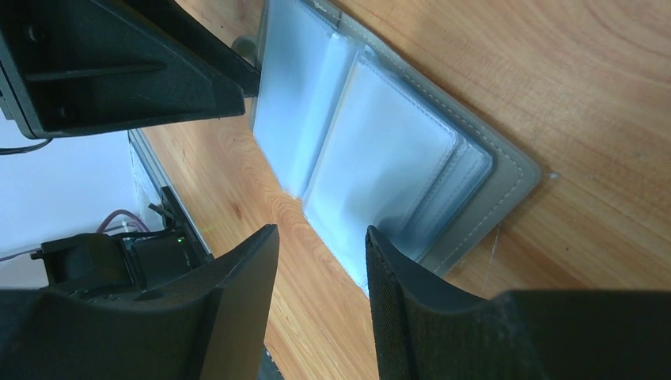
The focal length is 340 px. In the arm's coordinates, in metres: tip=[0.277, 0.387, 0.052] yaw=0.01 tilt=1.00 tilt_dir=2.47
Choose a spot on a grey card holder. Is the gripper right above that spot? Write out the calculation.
Grey card holder: at (476, 156)
Where the gripper would land: (351, 221)
Error right in the image: about 0.056 m
Error up in the image: about 0.041 m
Image right, in the arm's axes = (cos(yaw), sin(yaw)) = (cos(0.01), sin(0.01)) = (1.000, 0.010)
Image up, in the arm's axes = (-sin(yaw), cos(yaw)) = (-0.010, 1.000)
Move = error right * image right + error up * image up = 0.056 * (1.000, 0.010) + 0.041 * (-0.010, 1.000) = (0.056, 0.042) m
New position = tip + move = (0.277, 0.387) + (0.056, 0.042) = (0.333, 0.429) m
Length of the move = sqrt(0.056^2 + 0.042^2) = 0.070 m
Lined up (within 0.02 m)? 0.070 >= 0.02, so no
